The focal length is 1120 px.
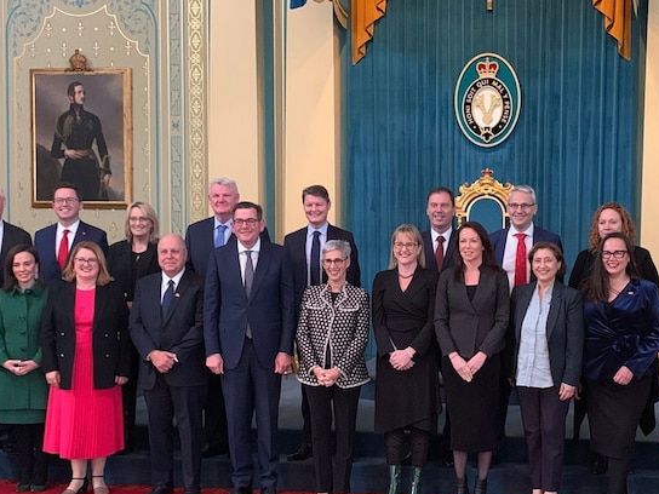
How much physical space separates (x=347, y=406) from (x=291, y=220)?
3.18m

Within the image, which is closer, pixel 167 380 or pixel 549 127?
pixel 167 380

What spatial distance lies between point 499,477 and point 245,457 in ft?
4.32

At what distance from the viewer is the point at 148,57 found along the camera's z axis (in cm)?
894

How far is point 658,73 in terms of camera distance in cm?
788

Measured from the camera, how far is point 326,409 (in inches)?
222

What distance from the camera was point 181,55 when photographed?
29.1 ft

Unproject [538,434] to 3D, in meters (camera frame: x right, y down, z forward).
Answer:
(1.02, 0.92, 5.41)

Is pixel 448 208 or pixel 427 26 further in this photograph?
pixel 427 26

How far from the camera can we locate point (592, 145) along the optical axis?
827 centimetres

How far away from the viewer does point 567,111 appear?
27.3 ft

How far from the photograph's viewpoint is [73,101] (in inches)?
357

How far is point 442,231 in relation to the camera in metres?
5.96

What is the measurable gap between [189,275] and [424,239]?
4.13 ft

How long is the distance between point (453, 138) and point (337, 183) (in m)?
0.96

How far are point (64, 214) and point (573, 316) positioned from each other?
2.90m

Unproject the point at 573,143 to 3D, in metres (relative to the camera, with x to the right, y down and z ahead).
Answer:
(1.83, -0.78, 8.31)

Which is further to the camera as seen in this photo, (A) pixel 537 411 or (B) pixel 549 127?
(B) pixel 549 127

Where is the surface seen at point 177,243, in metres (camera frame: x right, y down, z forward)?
(-0.78, -0.01, 5.82)

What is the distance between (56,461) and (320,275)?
1867 mm

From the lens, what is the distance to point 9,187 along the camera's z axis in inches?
364
